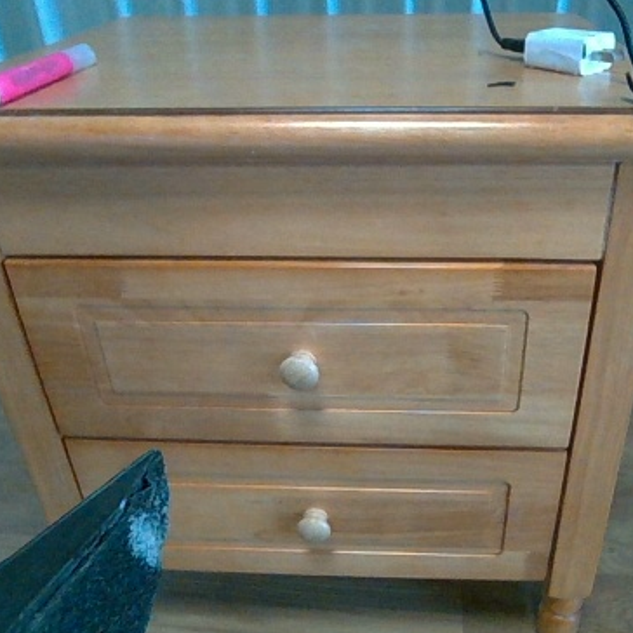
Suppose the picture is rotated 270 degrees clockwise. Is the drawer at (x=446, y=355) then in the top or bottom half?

top

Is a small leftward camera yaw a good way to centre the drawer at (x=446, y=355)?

no

